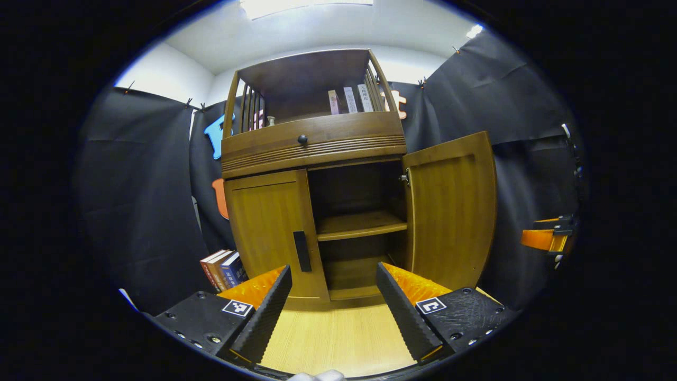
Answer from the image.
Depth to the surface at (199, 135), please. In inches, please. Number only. 32.9
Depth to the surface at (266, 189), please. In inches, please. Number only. 17.1
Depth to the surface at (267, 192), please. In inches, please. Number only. 17.2
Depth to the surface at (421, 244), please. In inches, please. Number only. 14.8
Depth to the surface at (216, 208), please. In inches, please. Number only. 34.4
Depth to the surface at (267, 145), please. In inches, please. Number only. 16.9
